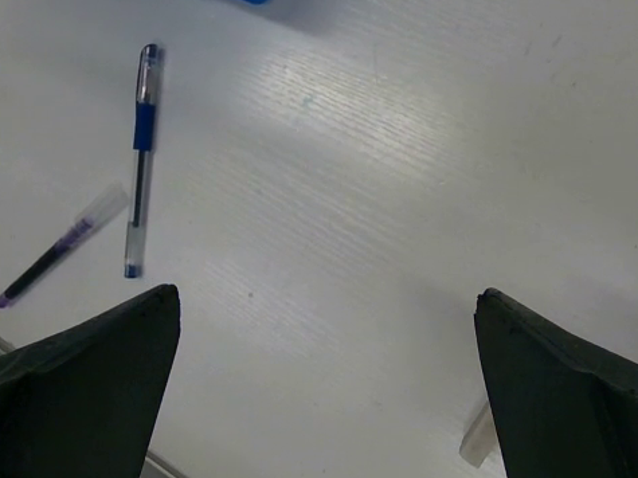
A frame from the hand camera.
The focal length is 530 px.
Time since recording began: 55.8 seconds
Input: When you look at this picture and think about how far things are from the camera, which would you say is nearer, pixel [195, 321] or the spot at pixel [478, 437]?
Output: The spot at pixel [478, 437]
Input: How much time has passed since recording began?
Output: 55.8 seconds have passed since recording began.
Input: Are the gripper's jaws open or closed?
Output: Open
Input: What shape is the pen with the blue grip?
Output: Long, thin and straight
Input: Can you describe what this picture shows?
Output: Two dark gripper fingers reach over a pale surface with two pens at the left, a small light-coloured object partly hidden by the right finger, and a bit of something blue at the top edge.
